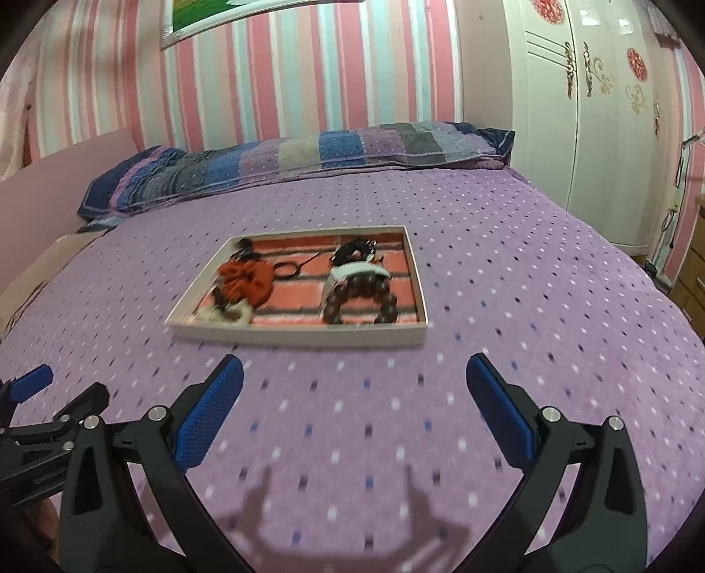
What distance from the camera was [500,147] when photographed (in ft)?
3.02

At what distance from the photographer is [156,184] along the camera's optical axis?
0.98 meters

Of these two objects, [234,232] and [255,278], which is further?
[234,232]

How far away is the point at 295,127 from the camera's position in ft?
4.63

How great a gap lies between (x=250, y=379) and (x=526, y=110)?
50.98 inches

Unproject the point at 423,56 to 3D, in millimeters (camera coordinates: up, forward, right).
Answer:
(1305, 1142, 418)

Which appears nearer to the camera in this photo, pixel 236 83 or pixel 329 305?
pixel 329 305

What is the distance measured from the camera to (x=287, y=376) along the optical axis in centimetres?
26.7

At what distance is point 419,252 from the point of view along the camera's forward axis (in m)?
0.44

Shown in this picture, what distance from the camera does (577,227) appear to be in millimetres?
487

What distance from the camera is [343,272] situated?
0.34 meters

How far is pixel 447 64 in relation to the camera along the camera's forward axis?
1154mm

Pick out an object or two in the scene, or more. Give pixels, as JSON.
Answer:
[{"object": "dark beaded bracelet", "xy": [361, 291]}]

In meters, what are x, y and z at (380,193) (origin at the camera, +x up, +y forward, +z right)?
(0.246, 0.740, 0.079)

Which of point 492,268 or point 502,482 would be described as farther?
point 492,268

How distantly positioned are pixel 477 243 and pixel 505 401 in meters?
0.43

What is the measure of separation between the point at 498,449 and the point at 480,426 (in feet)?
0.10

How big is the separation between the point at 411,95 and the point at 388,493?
171.5cm
